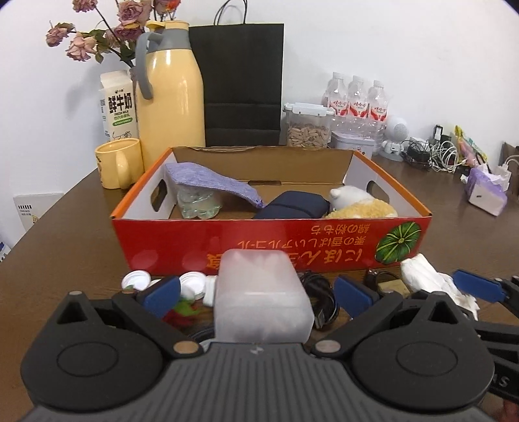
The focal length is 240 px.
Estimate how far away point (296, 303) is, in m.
0.151
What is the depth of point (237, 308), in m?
0.144
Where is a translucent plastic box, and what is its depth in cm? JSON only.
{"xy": [261, 299], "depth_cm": 14.8}
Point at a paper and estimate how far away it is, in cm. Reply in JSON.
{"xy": [425, 276], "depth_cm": 15.5}
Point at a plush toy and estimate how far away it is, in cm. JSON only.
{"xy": [360, 203], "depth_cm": 26.1}
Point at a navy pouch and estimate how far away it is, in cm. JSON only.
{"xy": [292, 204], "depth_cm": 29.6}
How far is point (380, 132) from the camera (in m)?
0.613
